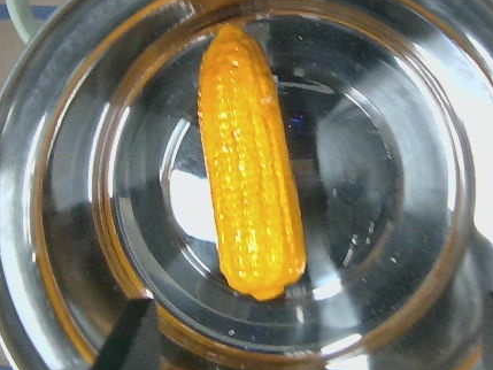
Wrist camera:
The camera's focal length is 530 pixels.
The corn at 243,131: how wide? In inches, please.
1.6 in.
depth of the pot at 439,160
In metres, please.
0.289 m.
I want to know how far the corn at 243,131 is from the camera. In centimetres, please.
26.4 cm.
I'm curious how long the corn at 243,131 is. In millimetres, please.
140 mm.
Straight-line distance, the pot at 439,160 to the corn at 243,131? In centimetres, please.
10.9 cm.
